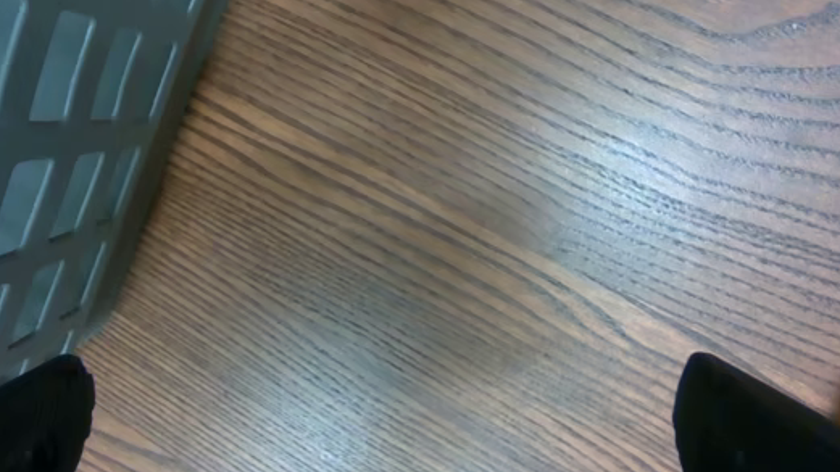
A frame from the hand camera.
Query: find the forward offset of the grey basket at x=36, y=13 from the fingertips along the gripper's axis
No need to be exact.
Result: 2 inches
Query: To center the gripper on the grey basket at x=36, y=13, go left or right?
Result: left
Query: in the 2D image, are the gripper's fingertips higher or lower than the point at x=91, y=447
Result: higher
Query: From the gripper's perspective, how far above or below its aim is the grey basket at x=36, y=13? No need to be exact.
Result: up by 2 inches
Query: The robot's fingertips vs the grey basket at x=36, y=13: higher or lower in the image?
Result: lower
